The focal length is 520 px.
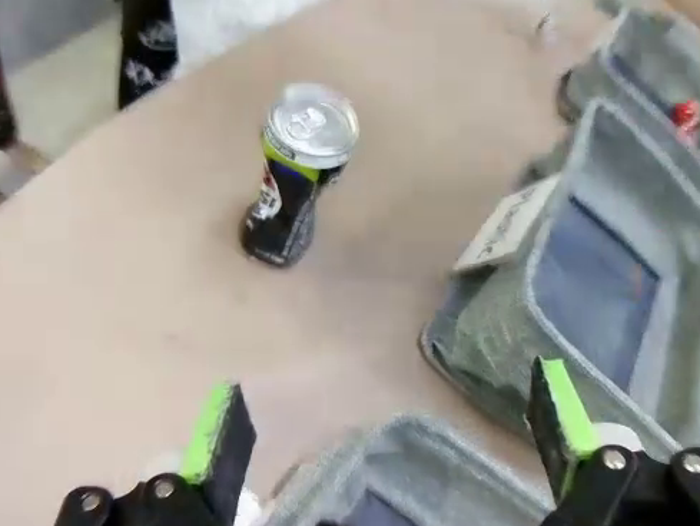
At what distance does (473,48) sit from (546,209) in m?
0.336

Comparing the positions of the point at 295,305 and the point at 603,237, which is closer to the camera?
the point at 295,305

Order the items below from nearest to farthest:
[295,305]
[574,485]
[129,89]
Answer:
[574,485] < [295,305] < [129,89]

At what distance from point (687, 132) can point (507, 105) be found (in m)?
0.303

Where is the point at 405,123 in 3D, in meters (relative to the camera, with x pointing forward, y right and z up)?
(0.491, 0.054, 0.135)

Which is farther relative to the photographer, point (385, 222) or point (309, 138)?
point (385, 222)

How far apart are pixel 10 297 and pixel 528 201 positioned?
0.412 m

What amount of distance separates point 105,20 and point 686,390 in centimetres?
197.7

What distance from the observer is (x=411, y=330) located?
39.1 centimetres

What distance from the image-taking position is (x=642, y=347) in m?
0.440

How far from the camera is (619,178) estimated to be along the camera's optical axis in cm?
48.1

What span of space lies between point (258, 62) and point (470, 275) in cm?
28.4

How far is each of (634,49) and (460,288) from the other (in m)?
0.581

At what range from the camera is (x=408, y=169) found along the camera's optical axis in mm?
464

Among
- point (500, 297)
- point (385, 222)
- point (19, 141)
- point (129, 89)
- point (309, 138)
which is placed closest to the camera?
point (309, 138)

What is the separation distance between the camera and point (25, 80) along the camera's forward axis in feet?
4.595

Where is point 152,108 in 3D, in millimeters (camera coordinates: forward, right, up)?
(417, -173, 133)

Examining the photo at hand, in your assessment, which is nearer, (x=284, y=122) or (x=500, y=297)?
(x=284, y=122)

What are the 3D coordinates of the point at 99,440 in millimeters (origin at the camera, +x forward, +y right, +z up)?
(290, -159, -113)

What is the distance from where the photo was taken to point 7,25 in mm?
1470

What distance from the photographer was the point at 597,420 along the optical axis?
29.9 cm

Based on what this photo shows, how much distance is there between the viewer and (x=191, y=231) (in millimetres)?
376

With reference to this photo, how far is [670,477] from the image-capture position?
0.084 m
